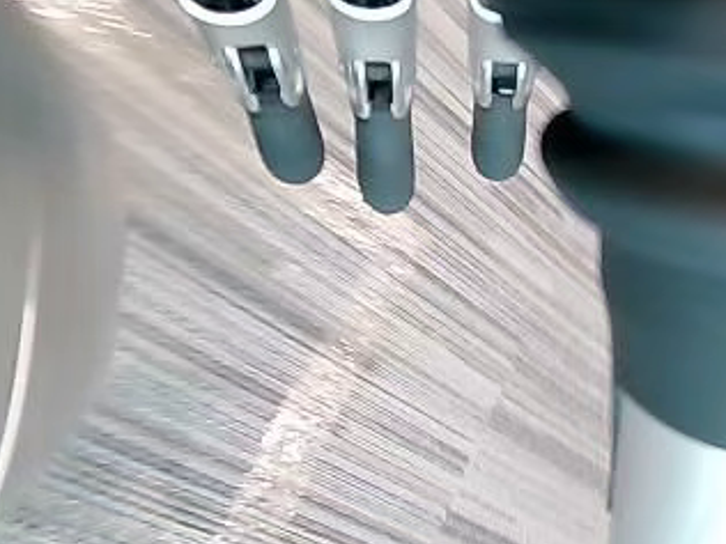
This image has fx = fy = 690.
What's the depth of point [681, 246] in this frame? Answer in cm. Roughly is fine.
6 cm, roughly.
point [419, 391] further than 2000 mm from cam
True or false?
false
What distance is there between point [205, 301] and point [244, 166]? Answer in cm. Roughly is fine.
Roughly 12 cm.
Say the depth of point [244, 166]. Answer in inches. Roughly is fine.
Roughly 25 in from the viewpoint.
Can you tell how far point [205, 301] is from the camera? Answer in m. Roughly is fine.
Its depth is about 0.61 m.
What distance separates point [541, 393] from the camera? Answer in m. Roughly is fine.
0.78 m or so.
